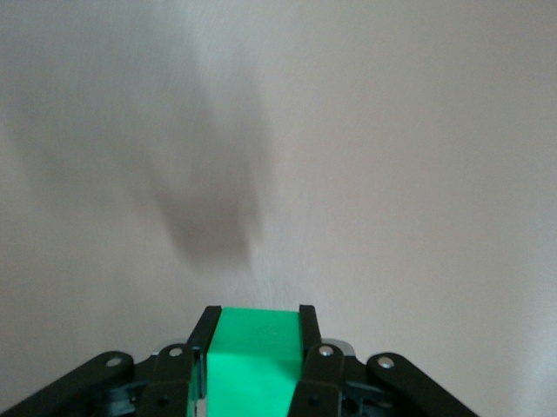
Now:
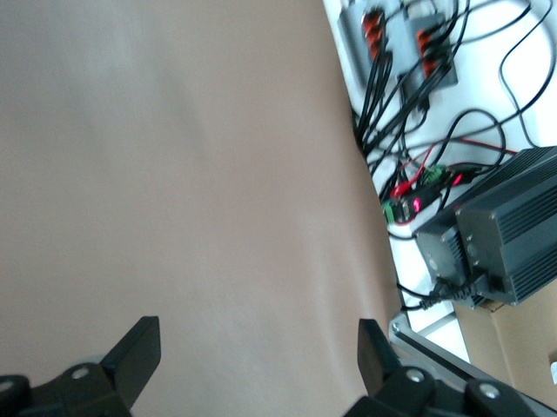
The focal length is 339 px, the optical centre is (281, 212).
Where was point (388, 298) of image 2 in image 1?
out of view
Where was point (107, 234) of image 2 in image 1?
[254, 237]
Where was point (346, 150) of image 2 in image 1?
out of view
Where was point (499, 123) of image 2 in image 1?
out of view
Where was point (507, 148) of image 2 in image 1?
out of view
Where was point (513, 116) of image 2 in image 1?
out of view
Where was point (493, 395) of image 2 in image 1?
on the gripper
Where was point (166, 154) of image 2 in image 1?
[360, 114]
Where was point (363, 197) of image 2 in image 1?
out of view
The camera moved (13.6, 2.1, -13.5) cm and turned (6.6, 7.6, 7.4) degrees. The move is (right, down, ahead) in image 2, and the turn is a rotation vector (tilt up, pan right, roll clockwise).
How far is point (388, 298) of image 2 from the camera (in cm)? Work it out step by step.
Match in image 1: out of view, so can't triangulate
Depth by eye ≈ 47.4 cm
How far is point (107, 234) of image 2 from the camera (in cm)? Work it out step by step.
Match in image 1: (254, 237)
Lens distortion: small
Corrected for the turn = (254, 237) rotated by (-6.6, -7.6, -7.4) degrees = (213, 284)
Parallax in x = 213 - 107 = 106 px
Pixels from centre = 213 - 281 = -68 px
Depth = (focal length * move right - pixels from centre * move ahead) / parallax = (339 * 13.6 - (-68) * (-13.5)) / 106 = (4610.4 - 918) / 106 = 3692.4 / 106 = 34.8 cm
